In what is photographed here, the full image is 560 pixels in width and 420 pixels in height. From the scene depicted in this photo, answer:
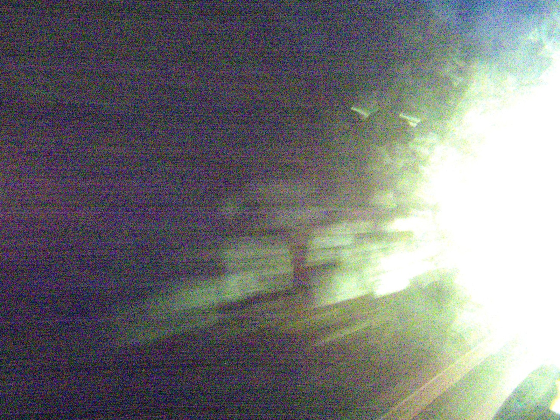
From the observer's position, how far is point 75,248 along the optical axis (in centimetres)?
257

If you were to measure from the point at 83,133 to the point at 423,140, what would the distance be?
272 inches

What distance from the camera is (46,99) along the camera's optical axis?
270 centimetres

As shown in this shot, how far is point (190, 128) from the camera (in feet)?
11.8

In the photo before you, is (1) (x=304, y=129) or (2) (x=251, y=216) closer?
(2) (x=251, y=216)

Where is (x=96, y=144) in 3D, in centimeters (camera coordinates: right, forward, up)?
(-164, 300, 57)

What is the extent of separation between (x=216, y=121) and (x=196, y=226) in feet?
3.79

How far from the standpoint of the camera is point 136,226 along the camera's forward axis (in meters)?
2.90

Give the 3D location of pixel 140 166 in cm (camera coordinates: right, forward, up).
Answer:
(-128, 312, 39)

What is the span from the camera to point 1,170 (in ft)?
7.68

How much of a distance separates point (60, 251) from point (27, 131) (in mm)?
925

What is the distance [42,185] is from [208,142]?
163cm

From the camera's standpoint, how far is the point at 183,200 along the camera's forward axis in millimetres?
3439

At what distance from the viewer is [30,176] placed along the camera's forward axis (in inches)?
97.6

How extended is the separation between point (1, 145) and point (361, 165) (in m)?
4.73

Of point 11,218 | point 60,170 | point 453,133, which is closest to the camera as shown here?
point 11,218

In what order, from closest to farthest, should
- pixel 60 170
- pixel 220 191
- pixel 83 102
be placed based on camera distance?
pixel 60 170, pixel 83 102, pixel 220 191

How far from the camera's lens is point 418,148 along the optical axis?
25.3 ft

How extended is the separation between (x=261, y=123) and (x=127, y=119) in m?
1.82

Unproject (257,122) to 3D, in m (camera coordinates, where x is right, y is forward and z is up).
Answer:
(-0.28, 4.31, 1.05)

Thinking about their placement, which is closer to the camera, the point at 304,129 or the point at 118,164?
the point at 118,164

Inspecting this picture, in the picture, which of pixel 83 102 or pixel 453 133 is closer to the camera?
pixel 83 102

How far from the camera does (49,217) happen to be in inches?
99.5
